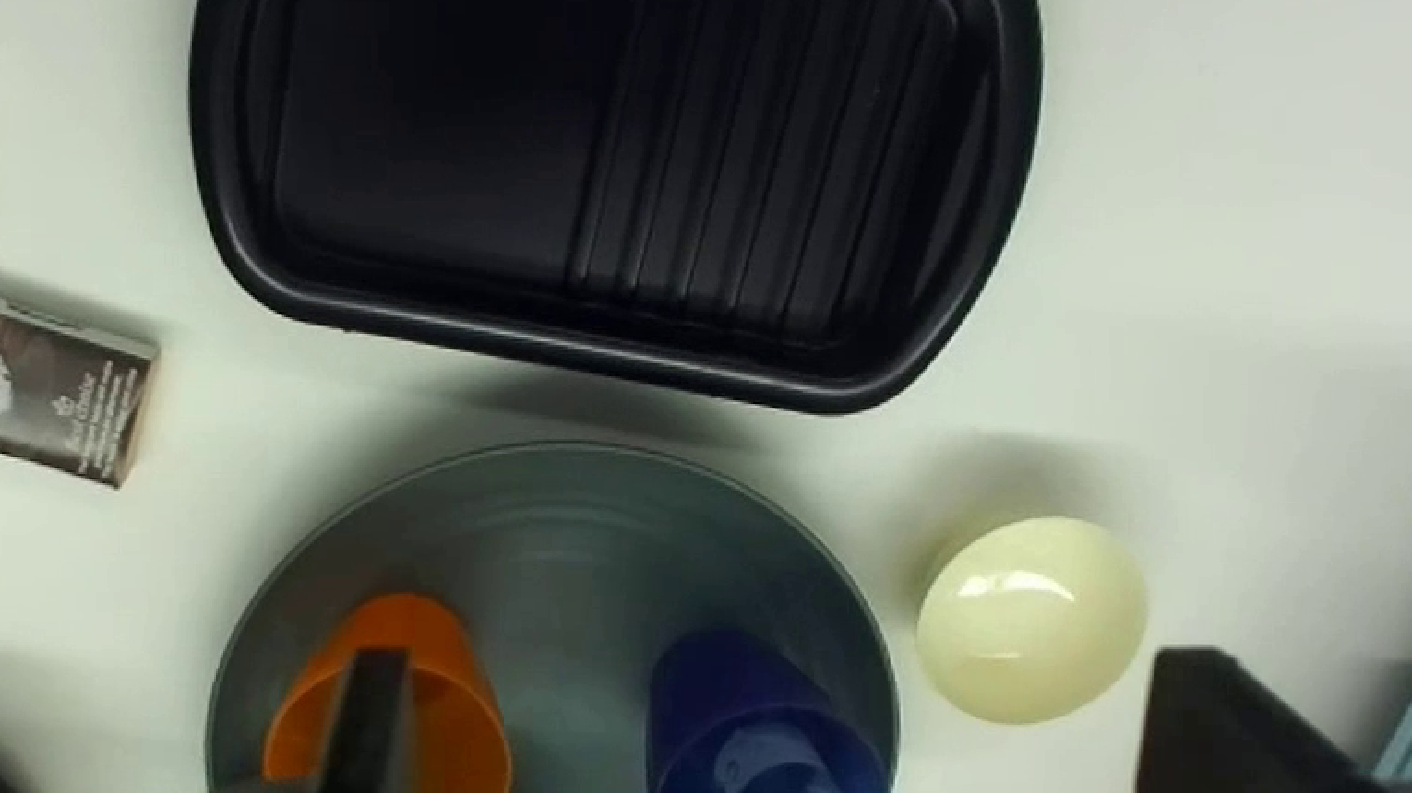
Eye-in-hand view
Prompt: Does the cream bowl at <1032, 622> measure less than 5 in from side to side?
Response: Yes

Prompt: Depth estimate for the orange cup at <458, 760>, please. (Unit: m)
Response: 0.45 m

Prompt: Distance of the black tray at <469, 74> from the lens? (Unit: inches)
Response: 17 in

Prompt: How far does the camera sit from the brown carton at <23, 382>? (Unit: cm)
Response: 44 cm

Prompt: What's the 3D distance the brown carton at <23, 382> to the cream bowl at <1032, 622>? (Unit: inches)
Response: 14 in

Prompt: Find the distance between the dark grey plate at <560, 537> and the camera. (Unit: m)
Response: 0.49 m

